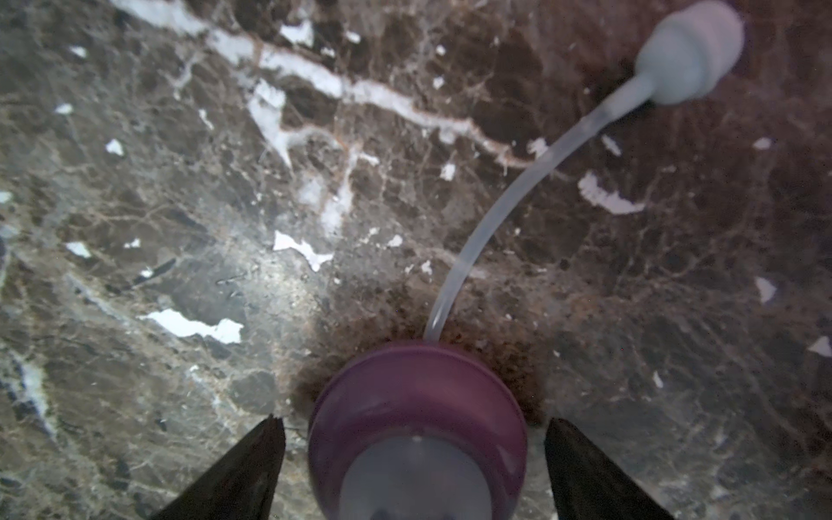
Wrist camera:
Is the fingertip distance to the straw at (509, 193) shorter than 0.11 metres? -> Yes
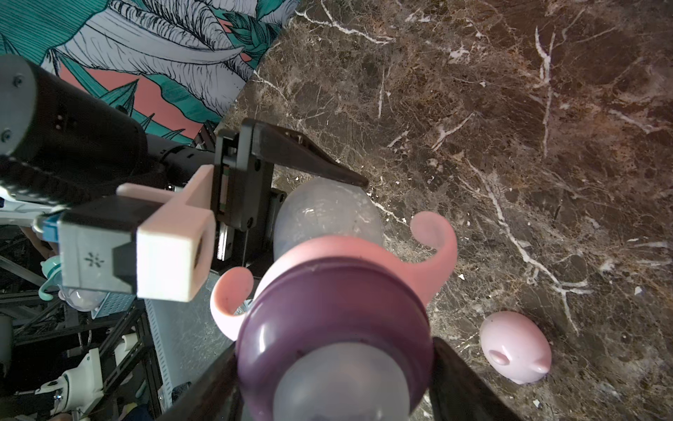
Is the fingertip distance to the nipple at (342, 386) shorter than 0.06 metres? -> Yes
